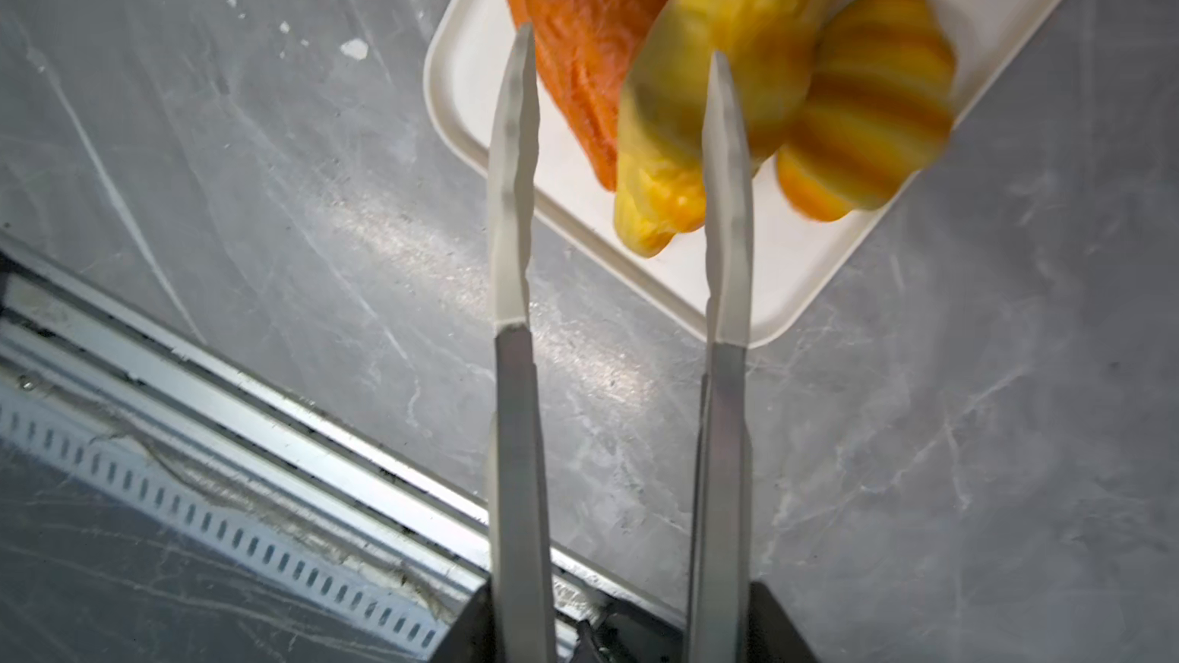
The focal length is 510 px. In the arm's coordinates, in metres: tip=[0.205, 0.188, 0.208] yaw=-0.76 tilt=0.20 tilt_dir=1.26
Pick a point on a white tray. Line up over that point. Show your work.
White tray: pixel (992, 11)
Where the gripper would land: (644, 306)
Error right in the picture ≈ 0.156 m
Error up in the picture ≈ 0.135 m
Picture right, in the arm's axes = (cos(yaw), sin(yaw)) = (cos(-0.76), sin(-0.76)) = (0.725, -0.689)
Picture up, in the arm's axes = (-sin(yaw), cos(yaw)) = (0.689, 0.725)
Move = error right × picture right + error up × picture up = 0.156 × (0.725, -0.689) + 0.135 × (0.689, 0.725) = (0.206, -0.010) m
New position = tip + move = (0.205, 0.188) + (0.206, -0.010) = (0.411, 0.178) m
Length of the move = √(0.206² + (-0.010)²) = 0.206 m
Lined up to begin with (within 0.02 m)? 0.206 ≥ 0.02, so no
